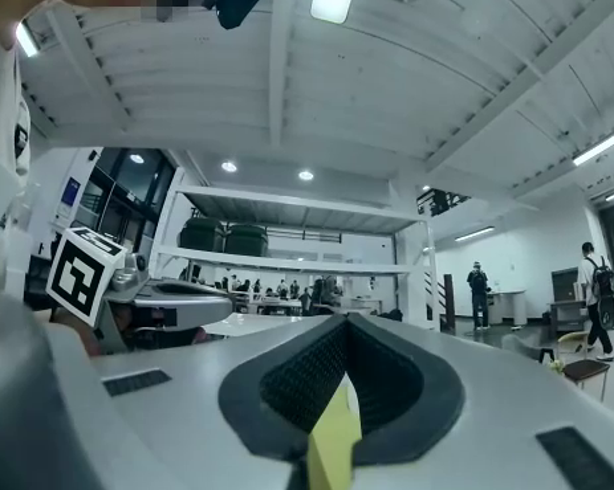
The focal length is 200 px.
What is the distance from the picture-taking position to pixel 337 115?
67.68 inches

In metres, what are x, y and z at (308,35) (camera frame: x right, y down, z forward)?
(-0.066, -1.455, 0.975)

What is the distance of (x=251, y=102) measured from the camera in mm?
1670

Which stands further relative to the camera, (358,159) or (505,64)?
(358,159)

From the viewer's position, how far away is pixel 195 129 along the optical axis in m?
2.051

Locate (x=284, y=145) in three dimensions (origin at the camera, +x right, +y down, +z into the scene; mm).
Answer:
(-275, -1080, 2045)

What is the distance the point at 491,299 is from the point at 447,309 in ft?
3.581

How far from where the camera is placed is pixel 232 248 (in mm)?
1380

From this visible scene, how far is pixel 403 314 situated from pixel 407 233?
0.813 metres

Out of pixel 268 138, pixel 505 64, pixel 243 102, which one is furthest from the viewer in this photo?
pixel 268 138

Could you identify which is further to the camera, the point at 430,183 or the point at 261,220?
the point at 430,183

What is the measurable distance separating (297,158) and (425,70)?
1509mm

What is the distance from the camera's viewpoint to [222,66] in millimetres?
1288

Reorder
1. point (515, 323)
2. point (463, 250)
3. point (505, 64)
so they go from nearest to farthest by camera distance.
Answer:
1. point (505, 64)
2. point (515, 323)
3. point (463, 250)

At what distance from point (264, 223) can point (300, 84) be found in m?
1.300

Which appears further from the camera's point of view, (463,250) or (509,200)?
(463,250)

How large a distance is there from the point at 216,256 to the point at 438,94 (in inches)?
85.76

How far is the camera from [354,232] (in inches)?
78.13

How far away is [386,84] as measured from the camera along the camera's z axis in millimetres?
1265

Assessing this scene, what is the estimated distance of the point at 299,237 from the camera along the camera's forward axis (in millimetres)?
7998

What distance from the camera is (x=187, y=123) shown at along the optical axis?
1.984 m

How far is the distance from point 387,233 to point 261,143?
1693 millimetres

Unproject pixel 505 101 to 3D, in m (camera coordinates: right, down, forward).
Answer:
(1.649, -1.197, 0.911)
